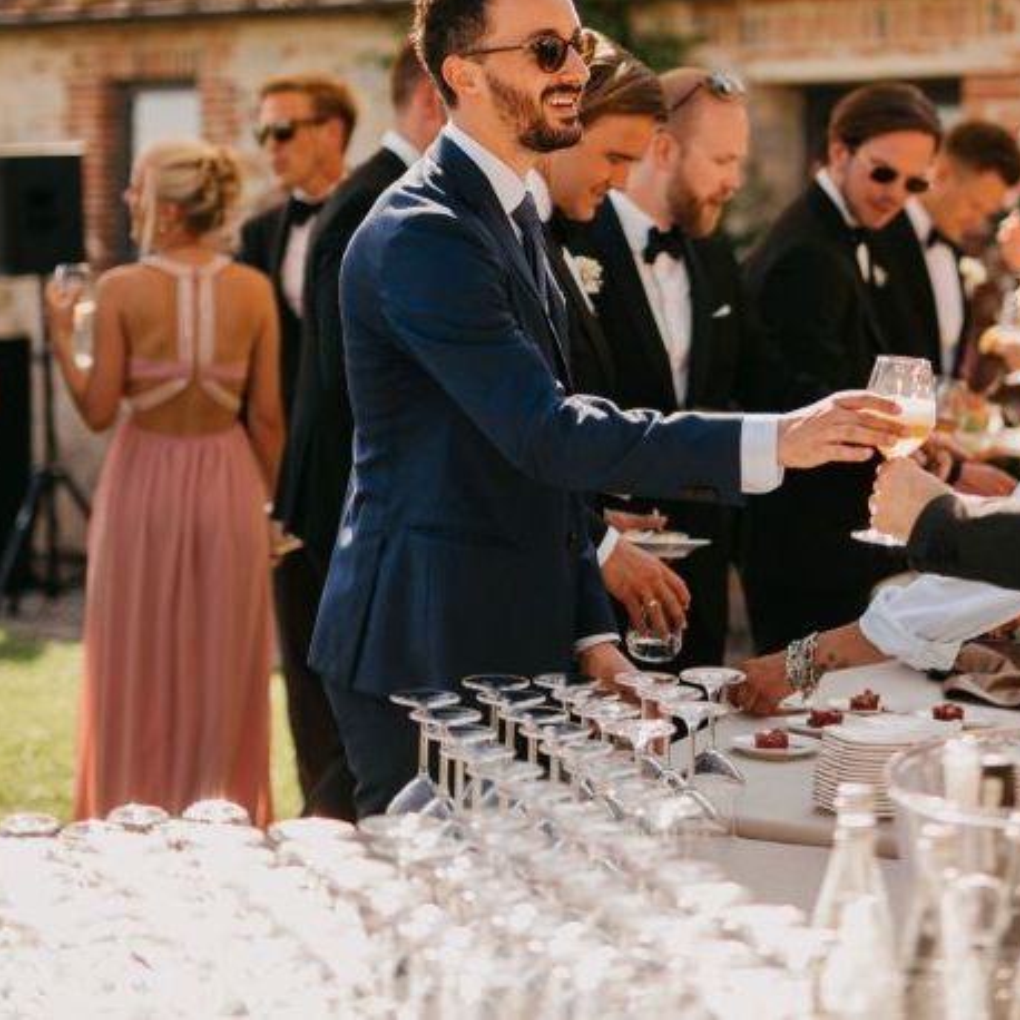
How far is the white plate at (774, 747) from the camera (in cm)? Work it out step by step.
Edge pixels: (732, 743), (817, 747)
True size ≈ 13.0 cm
Apparent size = √((817 − 732)² + (747 − 743)²) = 85 px
Focal length ≈ 2310 px
Distance from the camera = focal length × true size ÷ apparent size = 2310 × 13.0 ÷ 85 = 353.3 cm
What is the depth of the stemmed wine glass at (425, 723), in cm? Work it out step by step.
Edge pixels: (432, 691), (422, 808)
True size ≈ 14.2 cm
Apparent size = √((432 − 422)² + (808 − 691)²) = 117 px
Distance from the camera = focal length × true size ÷ apparent size = 2310 × 14.2 ÷ 117 = 280.4 cm
